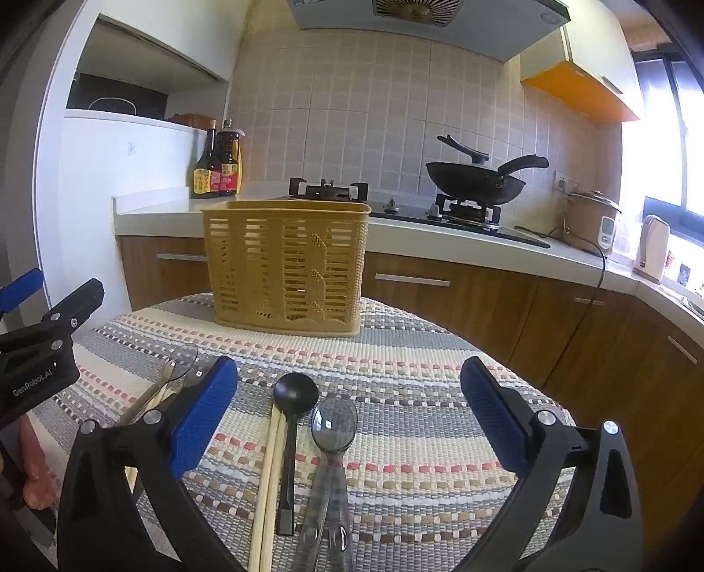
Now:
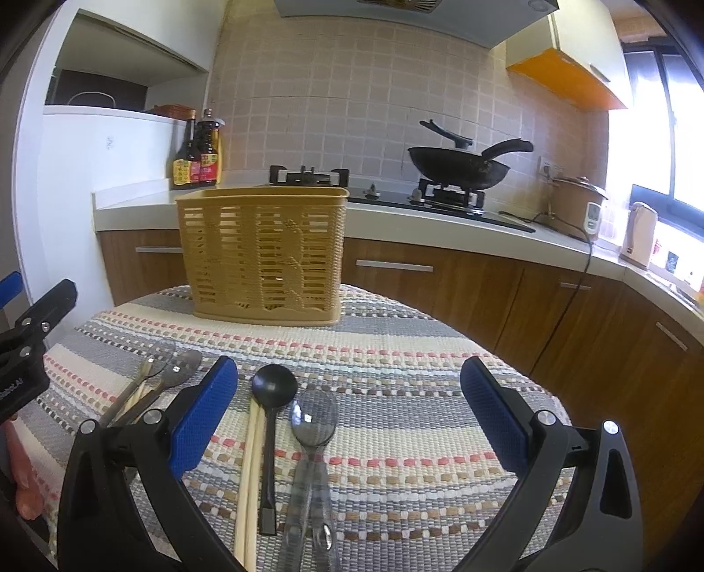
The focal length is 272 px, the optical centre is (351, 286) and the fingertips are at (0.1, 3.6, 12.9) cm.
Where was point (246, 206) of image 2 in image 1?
[271, 219]
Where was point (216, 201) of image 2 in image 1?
[242, 213]
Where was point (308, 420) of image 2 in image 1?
[329, 426]
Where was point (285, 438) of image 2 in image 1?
[305, 443]
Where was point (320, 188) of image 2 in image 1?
[345, 203]
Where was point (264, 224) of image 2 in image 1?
[287, 237]
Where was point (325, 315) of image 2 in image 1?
[346, 327]
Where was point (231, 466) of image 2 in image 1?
[251, 469]
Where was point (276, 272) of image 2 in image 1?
[298, 283]
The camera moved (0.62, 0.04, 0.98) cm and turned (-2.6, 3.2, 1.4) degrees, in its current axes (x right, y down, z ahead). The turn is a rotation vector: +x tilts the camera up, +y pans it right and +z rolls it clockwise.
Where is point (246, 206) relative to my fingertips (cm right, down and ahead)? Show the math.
Same point in image 1: (271, 219)
Lens distortion: small
With the camera's turn undone = (271, 219) rotated by (2.6, -3.2, -1.4) degrees = (251, 207)
Shift in x = 251 - 246 = 5 px, too small to triangulate
Depth by eye ~ 23.7 cm
Right of the camera ~ -10.0 cm
Down from the camera ~ -7.6 cm
Offset = (right, down, depth) - fingertips = (-10.0, -7.6, 23.7) - (0.1, 3.6, 12.9) = (-10.1, -11.2, 10.8) cm
If I closed now, would that point be between the fingertips? no
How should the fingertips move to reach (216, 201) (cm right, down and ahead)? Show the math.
Same point in image 1: (242, 213)
Lens distortion: too large to triangulate
Depth by eye ~ 23.3 cm
Right of the camera ~ -13.2 cm
Down from the camera ~ -8.3 cm
Offset = (right, down, depth) - fingertips = (-13.2, -8.3, 23.3) - (0.1, 3.6, 12.9) = (-13.3, -11.9, 10.4) cm
If I closed now, would that point be between the fingertips? no
